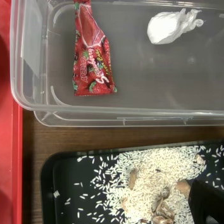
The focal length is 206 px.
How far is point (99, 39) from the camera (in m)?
0.27
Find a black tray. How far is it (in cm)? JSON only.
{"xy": [48, 177], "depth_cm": 25.4}
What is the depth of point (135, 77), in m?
0.29
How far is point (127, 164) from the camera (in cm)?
27.0
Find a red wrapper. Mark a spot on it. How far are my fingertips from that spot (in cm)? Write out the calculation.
Where the fingertips would meet: at (90, 188), depth ≈ 9.5 cm
Red wrapper: at (94, 58), depth ≈ 26.7 cm
Forward = object depth - fingertip depth = 26.7 - 9.5 = 17.2 cm
Right of the fingertips ≈ 0.5 cm
Down from the fingertips ≈ -10.6 cm
Total distance = sqrt(forward^2 + right^2 + down^2) = sqrt(17.2^2 + 0.5^2 + (-10.6)^2) = 20.2 cm
